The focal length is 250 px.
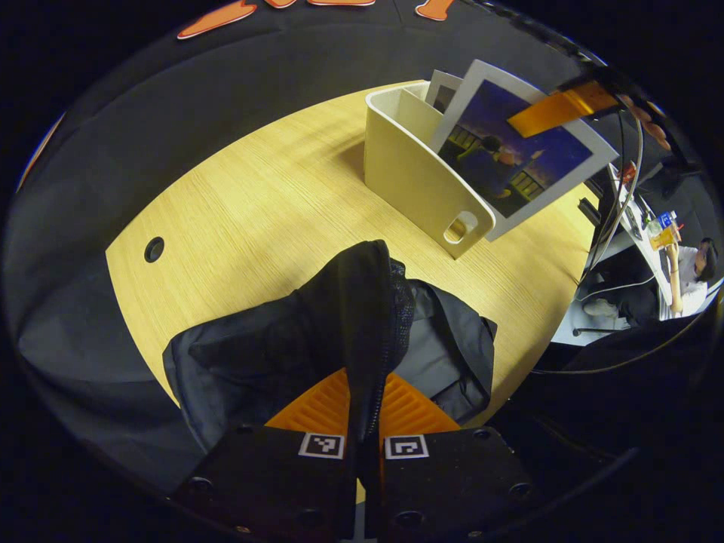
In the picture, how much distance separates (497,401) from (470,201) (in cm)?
37.3

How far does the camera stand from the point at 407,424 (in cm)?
8.1

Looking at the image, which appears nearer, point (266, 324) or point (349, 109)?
point (266, 324)

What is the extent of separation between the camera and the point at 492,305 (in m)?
0.37

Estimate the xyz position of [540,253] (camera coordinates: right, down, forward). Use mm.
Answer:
(375, -45, 407)

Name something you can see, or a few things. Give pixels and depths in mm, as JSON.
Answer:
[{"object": "schoolbag", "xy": [303, 354], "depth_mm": 284}, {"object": "table", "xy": [243, 204], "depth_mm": 397}]

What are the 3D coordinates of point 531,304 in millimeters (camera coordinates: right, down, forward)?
(320, 69, 372)

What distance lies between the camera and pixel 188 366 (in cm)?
24.7

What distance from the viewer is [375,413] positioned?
89 mm

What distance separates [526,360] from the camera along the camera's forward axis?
34.0 centimetres

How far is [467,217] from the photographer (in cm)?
34.2

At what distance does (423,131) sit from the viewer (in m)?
0.31

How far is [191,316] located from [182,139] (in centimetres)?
39.6

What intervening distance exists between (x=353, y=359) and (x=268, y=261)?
0.30m

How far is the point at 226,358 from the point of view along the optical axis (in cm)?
26.3

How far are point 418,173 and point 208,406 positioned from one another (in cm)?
45.9

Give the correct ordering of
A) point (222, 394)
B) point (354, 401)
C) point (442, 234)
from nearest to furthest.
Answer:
point (354, 401), point (222, 394), point (442, 234)

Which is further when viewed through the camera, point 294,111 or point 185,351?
point 294,111
